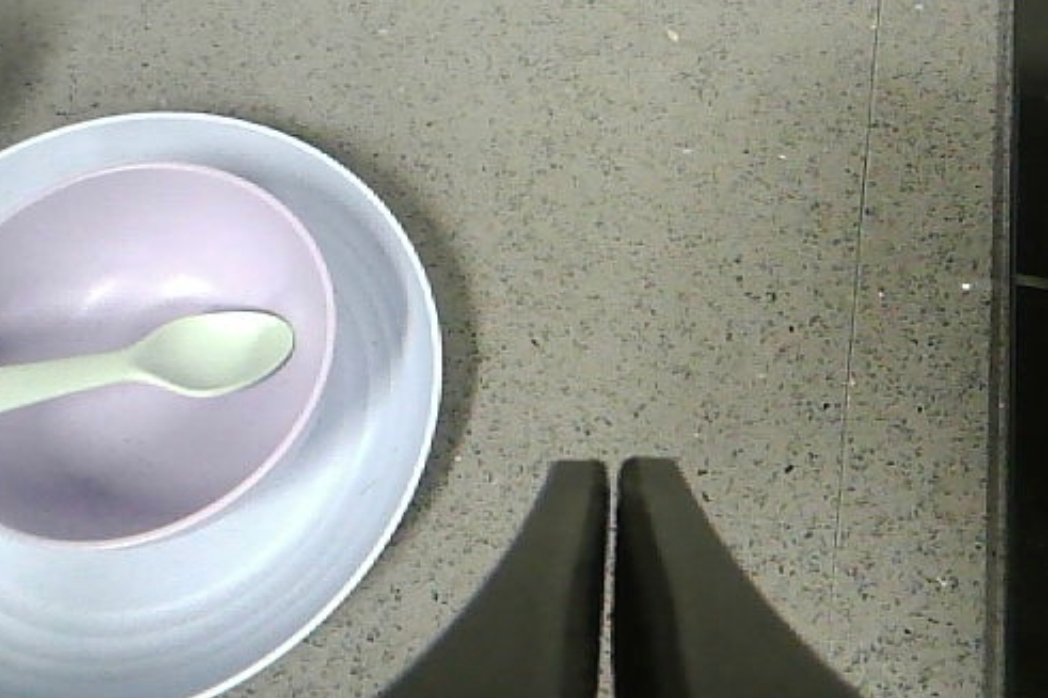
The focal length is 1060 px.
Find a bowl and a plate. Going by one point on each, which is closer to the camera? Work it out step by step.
Bowl: at (131, 248), depth ≈ 39.6 cm
Plate: at (58, 639), depth ≈ 34.4 cm
Comparison: 34.4 < 39.6
Closer: plate
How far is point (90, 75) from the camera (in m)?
0.46
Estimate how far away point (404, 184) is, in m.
0.44
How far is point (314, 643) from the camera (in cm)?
35.5
